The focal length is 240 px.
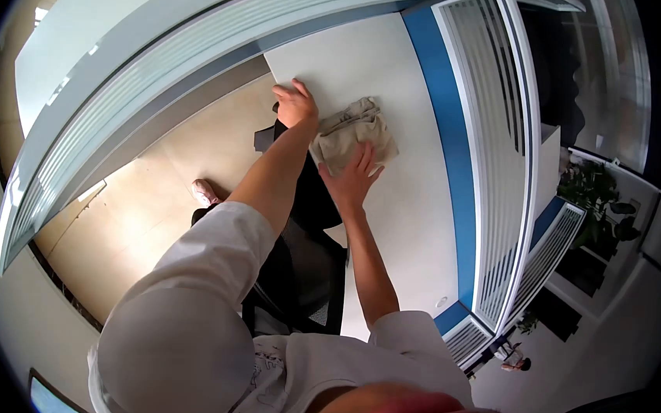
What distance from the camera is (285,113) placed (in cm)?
51.7

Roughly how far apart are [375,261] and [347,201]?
14.9 centimetres

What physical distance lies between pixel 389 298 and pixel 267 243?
13.42 inches

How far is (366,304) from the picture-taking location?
1.579ft

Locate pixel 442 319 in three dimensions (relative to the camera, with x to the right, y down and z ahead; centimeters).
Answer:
(60.5, 62.8, 110.0)

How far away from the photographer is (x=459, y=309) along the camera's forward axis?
45.03 inches

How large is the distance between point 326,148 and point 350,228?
206mm

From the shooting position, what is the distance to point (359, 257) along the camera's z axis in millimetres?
509

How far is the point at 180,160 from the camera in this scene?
112.2 cm

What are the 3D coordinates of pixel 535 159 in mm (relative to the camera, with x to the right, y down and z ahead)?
(473, -101, 393)

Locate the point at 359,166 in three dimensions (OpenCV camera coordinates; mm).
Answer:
(70, -96, 570)

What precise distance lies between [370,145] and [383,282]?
332 mm

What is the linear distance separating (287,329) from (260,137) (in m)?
0.613

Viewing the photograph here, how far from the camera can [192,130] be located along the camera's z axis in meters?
1.042

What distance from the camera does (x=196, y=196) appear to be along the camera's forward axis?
1.211 m

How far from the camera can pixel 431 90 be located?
0.615 metres

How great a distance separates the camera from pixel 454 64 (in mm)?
472
